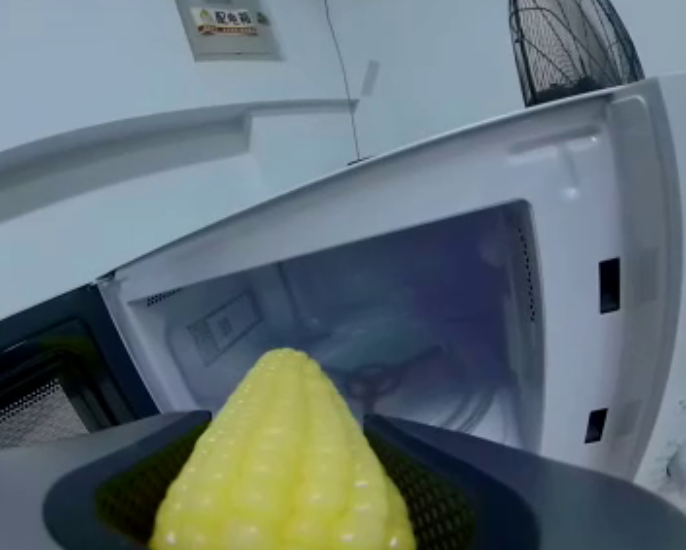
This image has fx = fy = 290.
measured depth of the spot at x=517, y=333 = 6.8 in
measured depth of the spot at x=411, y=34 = 45.9 in
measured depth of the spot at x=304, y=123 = 48.2 in
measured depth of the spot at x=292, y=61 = 45.2 in
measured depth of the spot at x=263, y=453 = 3.2 in
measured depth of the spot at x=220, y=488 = 2.7 in
